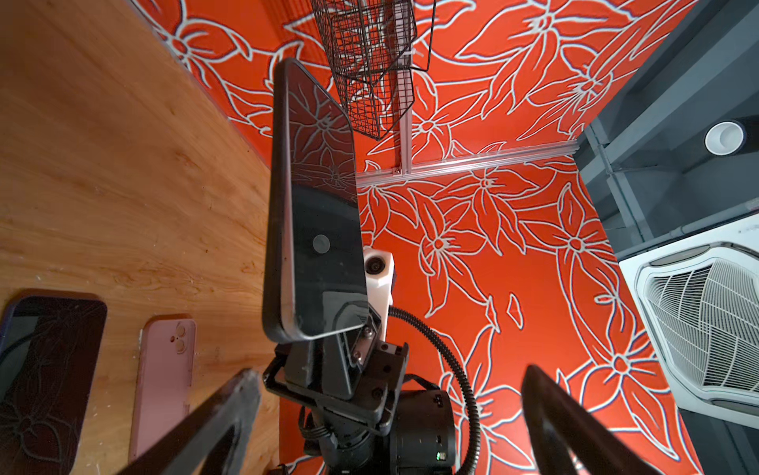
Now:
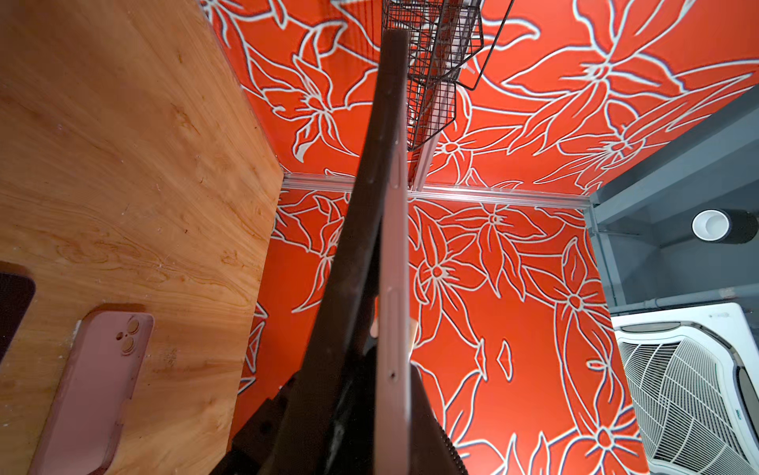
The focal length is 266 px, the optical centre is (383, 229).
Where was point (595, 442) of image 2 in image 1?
[612, 369]
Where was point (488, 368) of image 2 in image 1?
[500, 321]
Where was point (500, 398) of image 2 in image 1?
[514, 345]
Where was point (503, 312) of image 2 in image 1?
[506, 268]
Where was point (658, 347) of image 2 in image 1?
[691, 274]
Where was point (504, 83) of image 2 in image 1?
[458, 56]
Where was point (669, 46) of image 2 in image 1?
out of view
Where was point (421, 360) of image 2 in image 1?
[436, 326]
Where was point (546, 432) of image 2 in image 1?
[563, 368]
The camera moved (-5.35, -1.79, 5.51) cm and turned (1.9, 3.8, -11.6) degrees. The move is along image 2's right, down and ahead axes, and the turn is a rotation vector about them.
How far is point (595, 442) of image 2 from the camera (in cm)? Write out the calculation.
Match in image 1: (612, 369)
Lens distortion: small, but non-square pixels can throw off triangulation
Depth ≈ 61.7 cm
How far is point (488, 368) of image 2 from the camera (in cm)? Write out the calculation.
Match in image 1: (500, 321)
Lens distortion: small, but non-square pixels can throw off triangulation
Depth ≈ 66.5 cm
